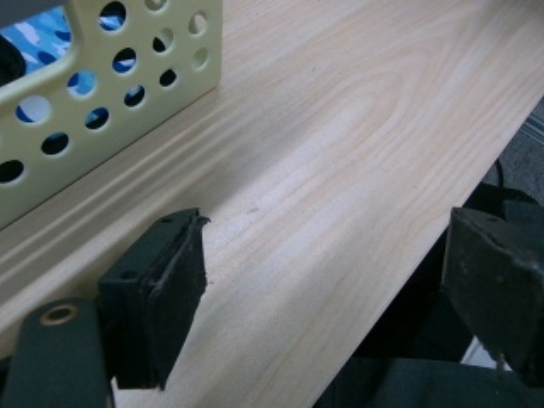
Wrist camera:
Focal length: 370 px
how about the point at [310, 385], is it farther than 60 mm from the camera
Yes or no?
yes
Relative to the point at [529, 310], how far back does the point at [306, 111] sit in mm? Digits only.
103
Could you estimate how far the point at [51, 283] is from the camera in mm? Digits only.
118
